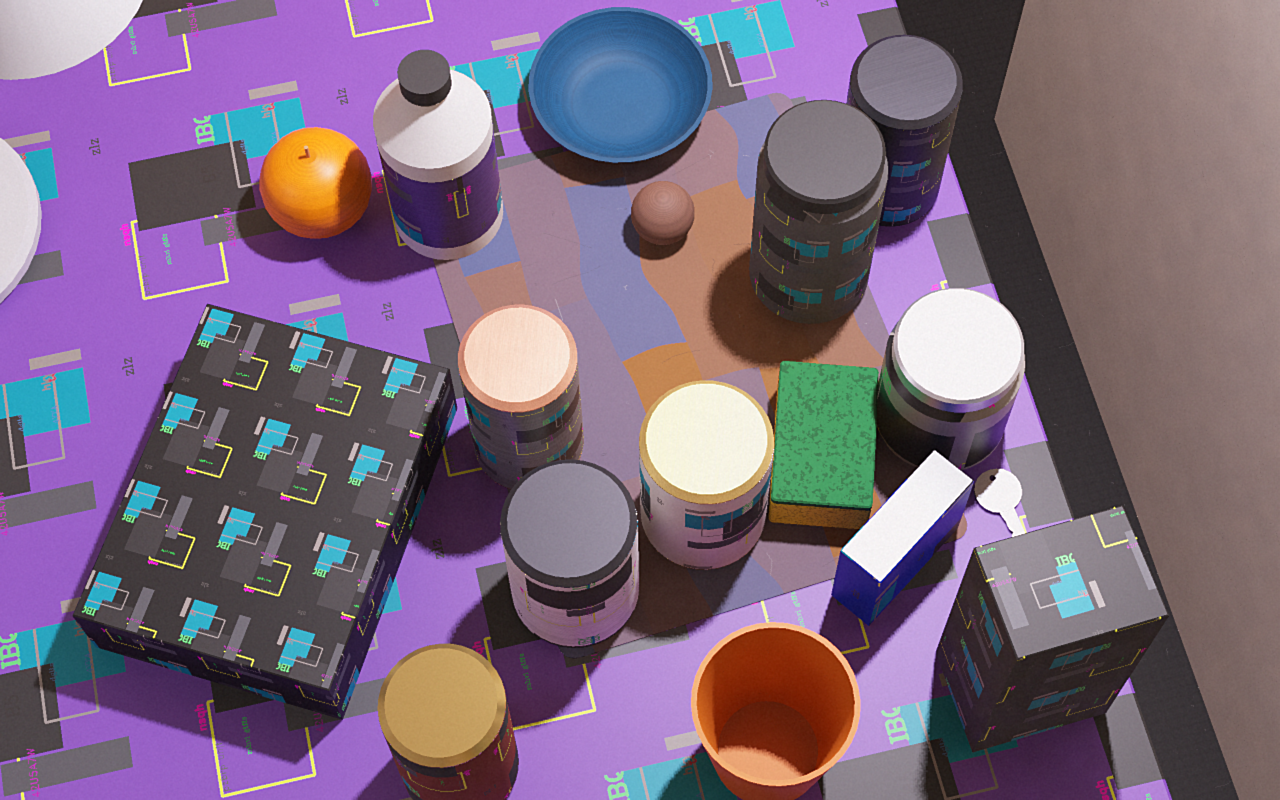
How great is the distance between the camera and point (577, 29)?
4.590 feet

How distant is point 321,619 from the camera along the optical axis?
119.5cm

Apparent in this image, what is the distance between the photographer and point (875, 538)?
3.916 feet

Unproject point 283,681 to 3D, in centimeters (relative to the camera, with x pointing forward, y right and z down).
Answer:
(119.0, -19.6, 15.5)

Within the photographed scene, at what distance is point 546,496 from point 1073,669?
29.2 cm

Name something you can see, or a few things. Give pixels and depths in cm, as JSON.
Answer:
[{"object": "box", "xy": [901, 537], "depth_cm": 119.4}, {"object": "bowl", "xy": [620, 84], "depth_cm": 140.2}]

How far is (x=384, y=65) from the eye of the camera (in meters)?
1.416

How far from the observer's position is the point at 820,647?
3.783 feet

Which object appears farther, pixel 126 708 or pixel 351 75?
pixel 351 75

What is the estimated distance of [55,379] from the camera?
1322 mm

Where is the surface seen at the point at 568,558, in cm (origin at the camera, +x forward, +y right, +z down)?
(115.1, -3.8, 8.4)

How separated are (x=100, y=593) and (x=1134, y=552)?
0.562m

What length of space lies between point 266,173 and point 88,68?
182 mm

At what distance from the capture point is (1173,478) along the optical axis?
6.587 ft

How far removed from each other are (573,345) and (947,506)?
0.743 ft

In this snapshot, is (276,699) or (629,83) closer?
(276,699)

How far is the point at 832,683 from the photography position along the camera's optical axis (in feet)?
3.828

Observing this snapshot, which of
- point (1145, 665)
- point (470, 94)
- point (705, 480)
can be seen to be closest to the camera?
point (705, 480)
